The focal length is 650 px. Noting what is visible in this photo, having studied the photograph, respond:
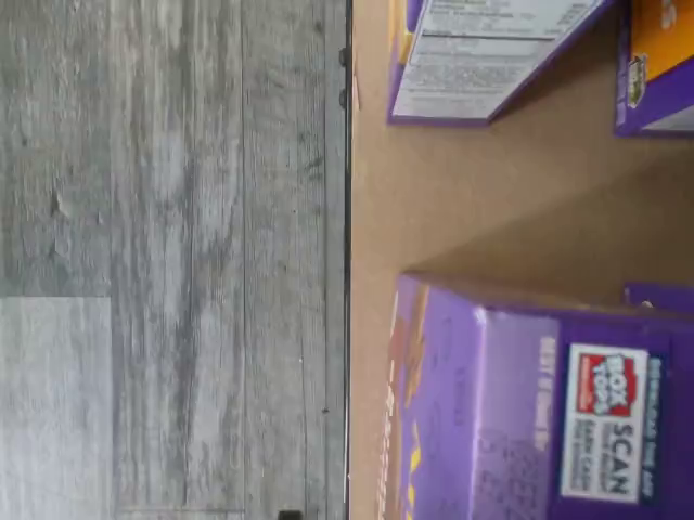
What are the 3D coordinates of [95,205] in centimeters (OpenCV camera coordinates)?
(-14.7, -3.8, 37.2)

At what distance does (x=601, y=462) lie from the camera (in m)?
0.106

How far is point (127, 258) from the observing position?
37.3 cm

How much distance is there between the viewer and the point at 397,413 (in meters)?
0.218

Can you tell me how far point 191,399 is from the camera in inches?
14.80

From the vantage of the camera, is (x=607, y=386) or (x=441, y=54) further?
(x=441, y=54)

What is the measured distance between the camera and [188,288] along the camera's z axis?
0.374 m

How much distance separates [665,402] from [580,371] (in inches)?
0.57

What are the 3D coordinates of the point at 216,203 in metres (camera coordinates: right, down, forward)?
(-0.080, -0.039, 0.373)

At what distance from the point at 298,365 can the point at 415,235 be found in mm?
117

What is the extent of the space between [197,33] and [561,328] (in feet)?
1.061

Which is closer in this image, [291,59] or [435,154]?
[435,154]

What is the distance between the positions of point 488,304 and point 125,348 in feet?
1.004

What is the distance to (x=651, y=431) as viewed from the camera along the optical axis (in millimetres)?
106

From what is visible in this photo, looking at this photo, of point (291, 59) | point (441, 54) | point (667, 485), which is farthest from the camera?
point (291, 59)

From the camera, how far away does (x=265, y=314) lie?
375 mm

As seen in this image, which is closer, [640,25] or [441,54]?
[441,54]

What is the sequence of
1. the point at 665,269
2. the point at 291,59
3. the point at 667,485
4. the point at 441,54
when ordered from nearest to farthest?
1. the point at 667,485
2. the point at 441,54
3. the point at 665,269
4. the point at 291,59

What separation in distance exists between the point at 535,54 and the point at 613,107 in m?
0.130

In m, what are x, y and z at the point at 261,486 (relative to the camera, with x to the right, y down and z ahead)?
(-0.054, 0.124, 0.378)

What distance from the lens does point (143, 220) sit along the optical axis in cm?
37.3

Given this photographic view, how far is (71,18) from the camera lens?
369 millimetres

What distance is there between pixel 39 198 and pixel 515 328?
1.110 feet
